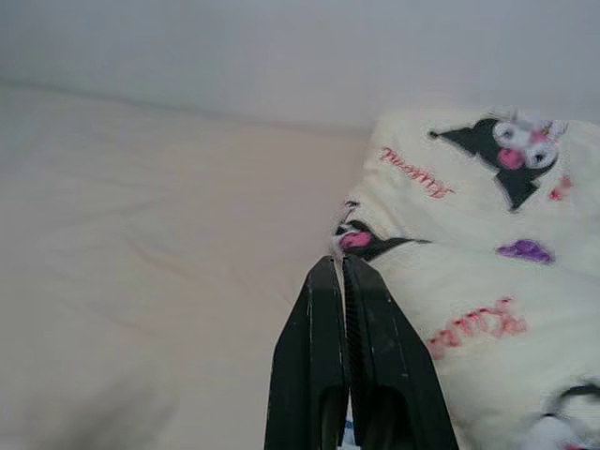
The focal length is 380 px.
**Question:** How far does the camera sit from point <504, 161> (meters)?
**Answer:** 0.631

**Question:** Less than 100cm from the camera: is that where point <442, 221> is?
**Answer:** Yes.

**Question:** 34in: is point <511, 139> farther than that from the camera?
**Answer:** No.

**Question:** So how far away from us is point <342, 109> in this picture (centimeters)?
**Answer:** 83.9

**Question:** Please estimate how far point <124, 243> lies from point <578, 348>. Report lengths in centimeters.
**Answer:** 58.9

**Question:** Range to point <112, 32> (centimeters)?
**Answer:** 88.8

